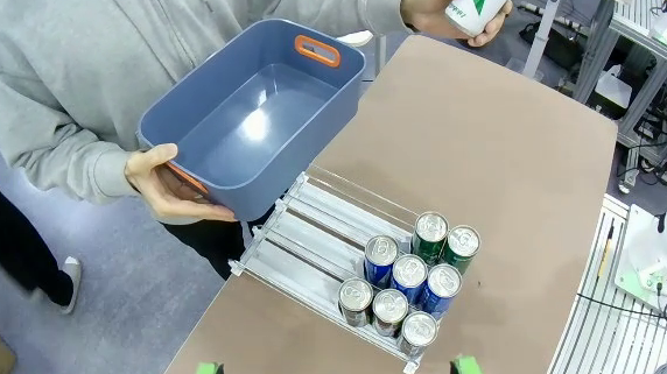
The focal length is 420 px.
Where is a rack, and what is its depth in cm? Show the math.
Pixel: (307, 248)
Edge pixels: (323, 316), (391, 201)
Apparent size = √((391 − 323)² + (316 − 201)²) = 134 px
True size ≈ 25.8 cm
Depth = focal length × true size / apparent size = 420 × 25.8 / 134 = 80.9 cm
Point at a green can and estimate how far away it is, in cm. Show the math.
Pixel: (432, 227)
Edge pixels: (414, 234), (445, 241)
Apparent size = √((445 − 414)² + (241 − 234)²) = 32 px
True size ≈ 4.8 cm
Depth = focal length × true size / apparent size = 420 × 4.8 / 32 = 63.0 cm
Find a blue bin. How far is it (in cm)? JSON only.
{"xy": [250, 118], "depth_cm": 61.5}
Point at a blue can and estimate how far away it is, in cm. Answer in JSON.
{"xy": [444, 277], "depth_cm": 59.6}
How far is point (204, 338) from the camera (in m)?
0.723
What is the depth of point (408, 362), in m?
0.668
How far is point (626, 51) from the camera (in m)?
1.841
